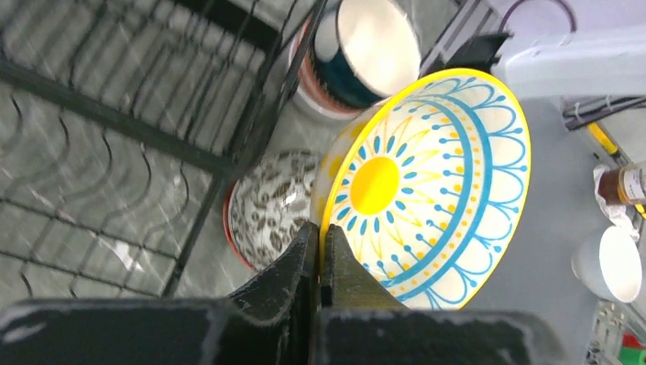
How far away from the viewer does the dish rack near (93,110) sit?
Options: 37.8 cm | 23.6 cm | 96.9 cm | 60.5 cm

37.8 cm

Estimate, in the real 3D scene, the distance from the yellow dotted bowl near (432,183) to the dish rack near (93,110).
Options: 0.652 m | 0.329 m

0.329 m

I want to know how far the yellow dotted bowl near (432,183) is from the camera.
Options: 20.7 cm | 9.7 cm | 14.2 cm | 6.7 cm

20.7 cm

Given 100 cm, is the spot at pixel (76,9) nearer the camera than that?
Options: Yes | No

Yes

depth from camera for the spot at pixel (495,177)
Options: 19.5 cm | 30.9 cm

19.5 cm

